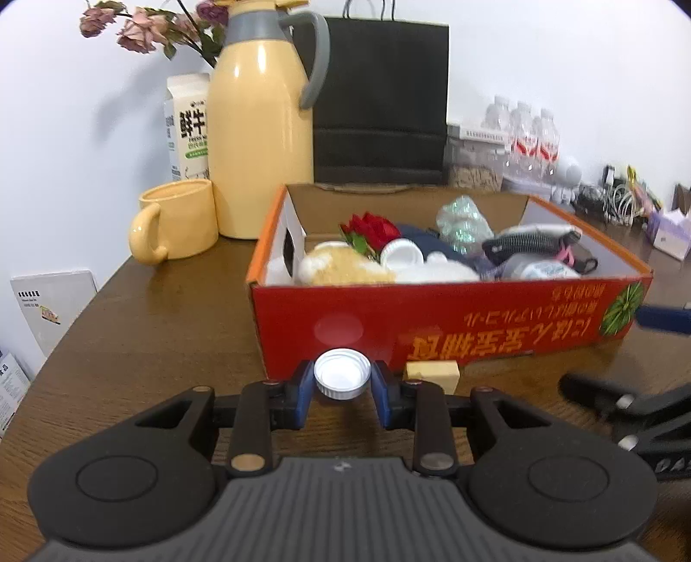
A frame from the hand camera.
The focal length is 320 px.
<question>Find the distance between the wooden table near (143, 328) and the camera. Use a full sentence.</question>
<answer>Looking through the camera, the wooden table near (143, 328) is about 235 mm away.</answer>
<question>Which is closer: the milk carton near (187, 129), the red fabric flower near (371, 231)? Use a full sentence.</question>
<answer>The nearer to the camera, of the milk carton near (187, 129) and the red fabric flower near (371, 231), is the red fabric flower.</answer>
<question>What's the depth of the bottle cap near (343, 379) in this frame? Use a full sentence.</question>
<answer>The estimated depth of the bottle cap near (343, 379) from the camera is 145 mm.</answer>
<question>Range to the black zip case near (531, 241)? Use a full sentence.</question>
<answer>Measured from the camera, the black zip case near (531, 241) is 250 mm away.</answer>
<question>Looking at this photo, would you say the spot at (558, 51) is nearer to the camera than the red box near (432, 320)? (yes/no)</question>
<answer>no</answer>
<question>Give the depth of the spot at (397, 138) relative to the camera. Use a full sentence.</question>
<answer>The distance from the camera to the spot at (397, 138) is 475 mm.</answer>
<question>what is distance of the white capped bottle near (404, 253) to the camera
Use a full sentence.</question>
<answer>From the lens, the white capped bottle near (404, 253) is about 220 mm away.</answer>
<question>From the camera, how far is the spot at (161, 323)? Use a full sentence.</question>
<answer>Looking through the camera, the spot at (161, 323) is about 241 mm away.</answer>
